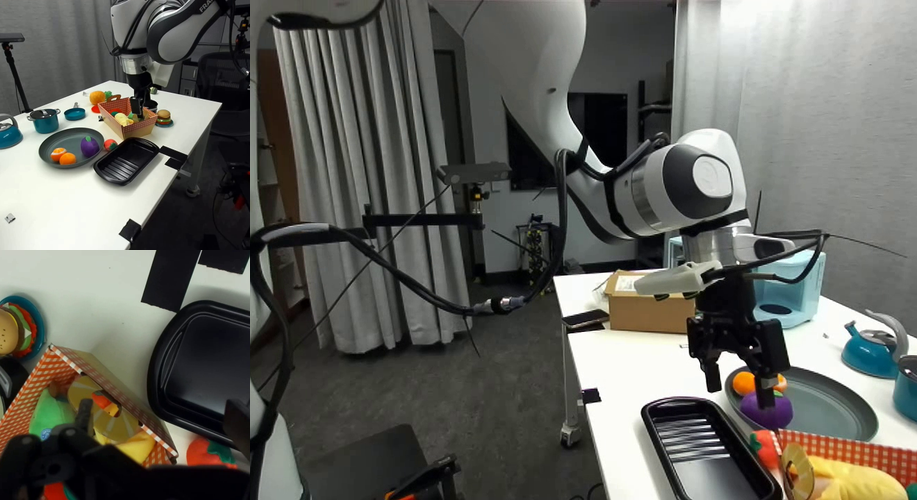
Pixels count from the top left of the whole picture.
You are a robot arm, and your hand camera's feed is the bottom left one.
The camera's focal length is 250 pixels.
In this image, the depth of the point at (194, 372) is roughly 33.2 centimeters.
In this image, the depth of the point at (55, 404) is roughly 31.2 centimeters.
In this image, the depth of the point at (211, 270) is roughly 30.1 centimeters.
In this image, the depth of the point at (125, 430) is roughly 25.0 centimeters.
